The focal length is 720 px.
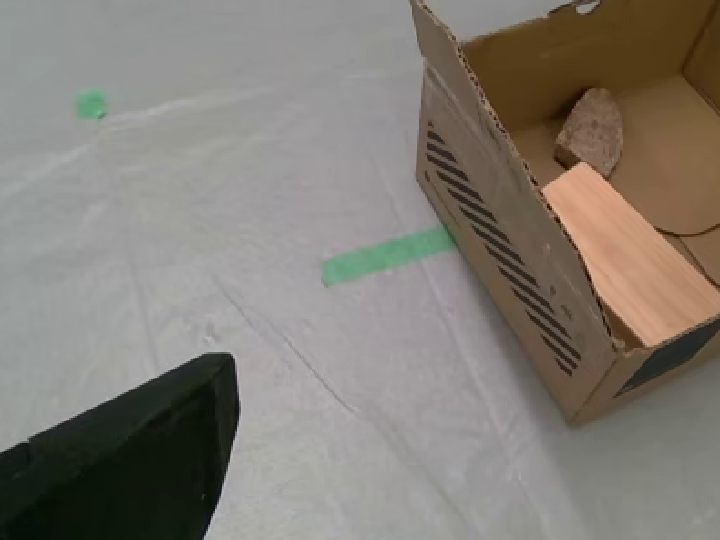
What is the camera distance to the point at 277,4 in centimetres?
55.6

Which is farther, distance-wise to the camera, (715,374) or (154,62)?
(154,62)

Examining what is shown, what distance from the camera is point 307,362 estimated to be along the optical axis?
0.415 meters

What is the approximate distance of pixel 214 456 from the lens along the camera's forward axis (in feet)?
0.323

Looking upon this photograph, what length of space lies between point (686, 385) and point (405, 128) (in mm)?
250

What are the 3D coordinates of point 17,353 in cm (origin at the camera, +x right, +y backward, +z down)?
(-18.8, -41.2, 4.6)

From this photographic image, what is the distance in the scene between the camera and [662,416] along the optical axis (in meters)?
0.393

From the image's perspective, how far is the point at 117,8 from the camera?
55.3cm

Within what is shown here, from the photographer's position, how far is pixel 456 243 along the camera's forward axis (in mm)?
451

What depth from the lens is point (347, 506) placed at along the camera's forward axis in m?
0.376

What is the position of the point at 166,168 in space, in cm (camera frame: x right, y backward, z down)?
(-12.5, -47.9, -6.6)

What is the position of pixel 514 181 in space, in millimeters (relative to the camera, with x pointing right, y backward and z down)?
(69, -313, -39)

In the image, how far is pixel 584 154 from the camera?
0.452m

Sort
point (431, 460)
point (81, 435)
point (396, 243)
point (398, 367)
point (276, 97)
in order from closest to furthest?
point (81, 435) < point (431, 460) < point (398, 367) < point (396, 243) < point (276, 97)

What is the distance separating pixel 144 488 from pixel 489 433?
332 mm

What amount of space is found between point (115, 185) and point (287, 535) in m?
0.246

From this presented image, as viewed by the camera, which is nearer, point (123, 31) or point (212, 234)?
point (212, 234)

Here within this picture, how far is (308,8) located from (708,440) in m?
0.417

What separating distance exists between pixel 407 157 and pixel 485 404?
0.586 ft

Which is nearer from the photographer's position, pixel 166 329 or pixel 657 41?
pixel 166 329

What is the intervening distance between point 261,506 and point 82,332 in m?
0.141

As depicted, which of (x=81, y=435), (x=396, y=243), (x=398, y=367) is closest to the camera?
(x=81, y=435)

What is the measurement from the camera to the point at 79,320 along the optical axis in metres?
0.420
